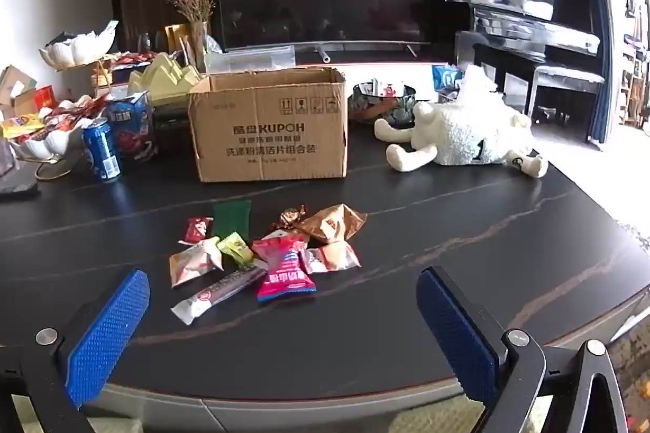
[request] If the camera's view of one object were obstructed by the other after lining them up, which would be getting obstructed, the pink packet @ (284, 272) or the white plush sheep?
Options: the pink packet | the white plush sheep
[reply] the white plush sheep
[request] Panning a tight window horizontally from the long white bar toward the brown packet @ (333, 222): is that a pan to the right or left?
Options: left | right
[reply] right
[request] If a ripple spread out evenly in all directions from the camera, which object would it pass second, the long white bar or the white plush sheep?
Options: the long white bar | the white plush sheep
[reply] the white plush sheep
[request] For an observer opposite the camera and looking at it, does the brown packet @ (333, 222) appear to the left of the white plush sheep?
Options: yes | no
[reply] no
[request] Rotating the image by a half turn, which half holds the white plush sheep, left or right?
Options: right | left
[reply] left
